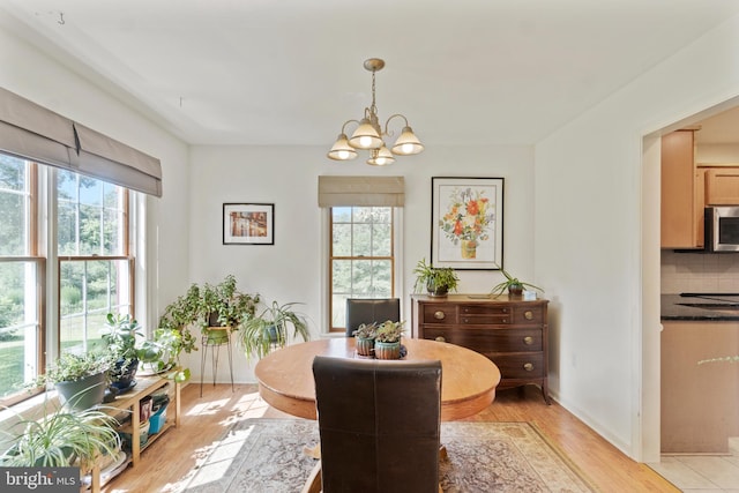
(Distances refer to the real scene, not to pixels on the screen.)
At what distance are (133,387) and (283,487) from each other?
1153 millimetres

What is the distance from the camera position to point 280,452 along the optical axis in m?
2.32

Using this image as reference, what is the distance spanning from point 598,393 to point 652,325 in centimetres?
72

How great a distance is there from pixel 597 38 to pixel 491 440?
2562 millimetres

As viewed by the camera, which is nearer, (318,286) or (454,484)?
(454,484)

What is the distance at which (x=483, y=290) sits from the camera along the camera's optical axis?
365 cm

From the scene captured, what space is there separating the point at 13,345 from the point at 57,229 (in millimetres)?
668

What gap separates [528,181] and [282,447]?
329 centimetres

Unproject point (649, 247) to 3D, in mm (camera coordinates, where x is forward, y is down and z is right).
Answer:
(2229, 7, 1780)

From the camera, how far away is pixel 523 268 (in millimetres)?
3654

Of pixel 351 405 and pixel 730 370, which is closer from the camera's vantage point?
pixel 351 405

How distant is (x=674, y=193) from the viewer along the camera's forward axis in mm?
2381

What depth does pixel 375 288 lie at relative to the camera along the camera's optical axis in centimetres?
371

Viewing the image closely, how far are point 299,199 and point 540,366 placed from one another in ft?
9.17

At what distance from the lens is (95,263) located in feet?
8.11

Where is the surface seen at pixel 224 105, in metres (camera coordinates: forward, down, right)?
(2.68, -1.08, -1.11)

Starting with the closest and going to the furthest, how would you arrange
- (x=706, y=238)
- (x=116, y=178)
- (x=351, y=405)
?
1. (x=351, y=405)
2. (x=116, y=178)
3. (x=706, y=238)

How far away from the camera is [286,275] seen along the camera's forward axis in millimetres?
3629

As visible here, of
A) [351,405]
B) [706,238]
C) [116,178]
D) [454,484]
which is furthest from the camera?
[706,238]

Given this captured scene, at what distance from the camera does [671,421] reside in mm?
2324

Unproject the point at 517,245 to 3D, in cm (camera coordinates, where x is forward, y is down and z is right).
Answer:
(365, -1, 155)

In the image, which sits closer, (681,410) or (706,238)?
(681,410)

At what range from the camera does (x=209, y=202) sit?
3646mm
